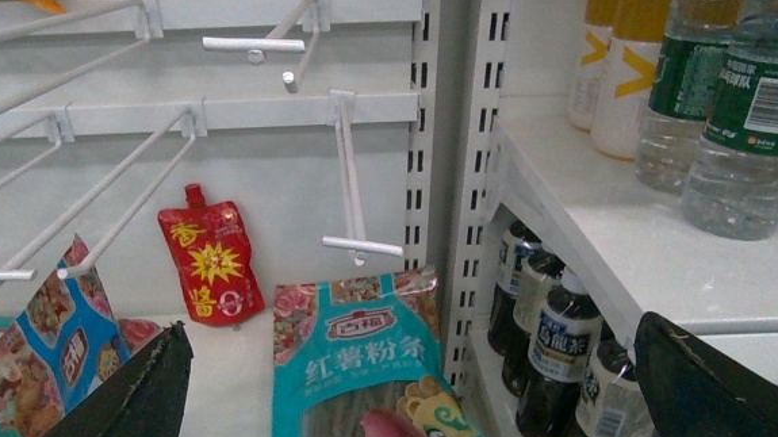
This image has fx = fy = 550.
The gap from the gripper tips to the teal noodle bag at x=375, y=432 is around 15.4 inches.
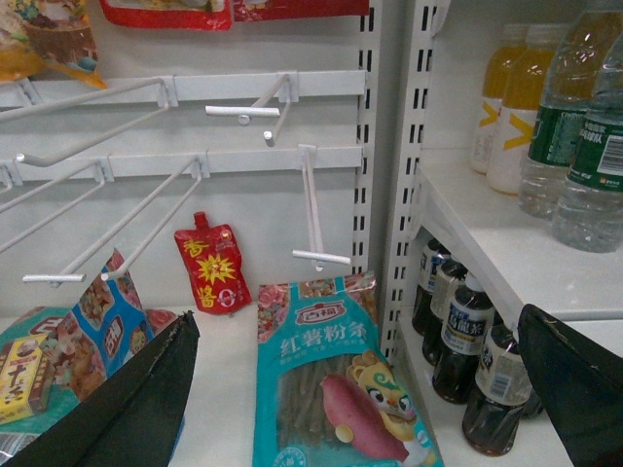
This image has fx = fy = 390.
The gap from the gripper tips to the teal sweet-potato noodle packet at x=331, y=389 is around 15.4 inches.
